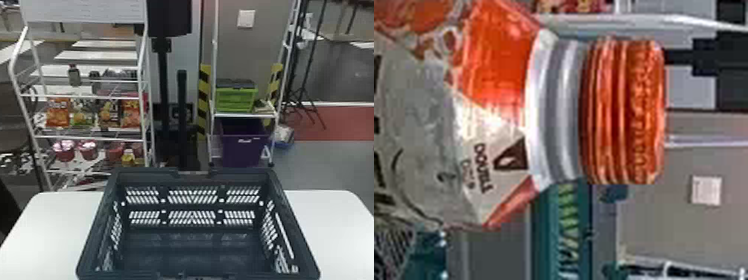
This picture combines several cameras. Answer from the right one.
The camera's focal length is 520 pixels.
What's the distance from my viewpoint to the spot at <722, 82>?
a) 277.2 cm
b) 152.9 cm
b
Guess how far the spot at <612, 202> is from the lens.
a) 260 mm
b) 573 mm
b
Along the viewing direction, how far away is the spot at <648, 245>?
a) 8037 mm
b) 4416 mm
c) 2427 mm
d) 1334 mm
c
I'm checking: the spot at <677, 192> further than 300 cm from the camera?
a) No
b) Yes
a
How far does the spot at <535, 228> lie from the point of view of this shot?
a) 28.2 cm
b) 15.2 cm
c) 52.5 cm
a
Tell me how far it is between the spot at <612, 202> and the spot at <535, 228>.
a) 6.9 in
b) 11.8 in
b
